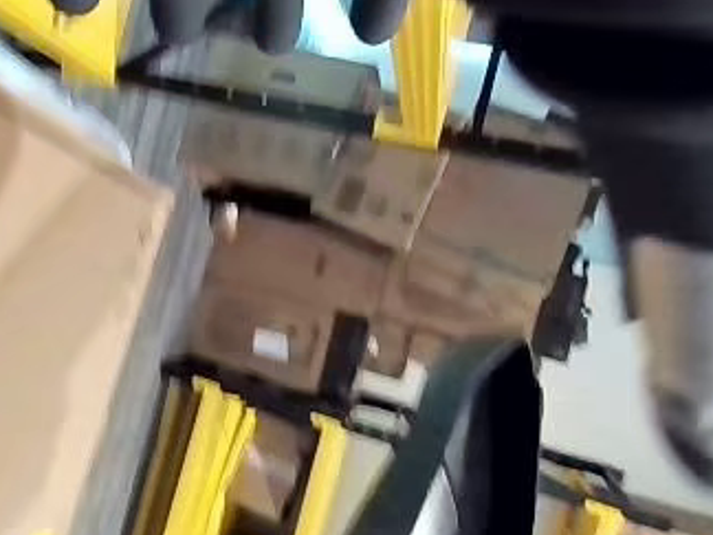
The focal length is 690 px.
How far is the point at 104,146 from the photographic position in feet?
1.43

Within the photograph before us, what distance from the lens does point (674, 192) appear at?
0.317 feet

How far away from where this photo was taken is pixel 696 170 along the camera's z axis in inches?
3.59

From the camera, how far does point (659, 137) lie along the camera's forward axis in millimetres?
87

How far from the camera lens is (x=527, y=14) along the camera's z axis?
7.9 cm

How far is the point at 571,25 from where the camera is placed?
0.08 meters

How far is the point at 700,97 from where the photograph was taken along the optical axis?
79 millimetres

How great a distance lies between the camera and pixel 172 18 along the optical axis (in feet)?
0.47
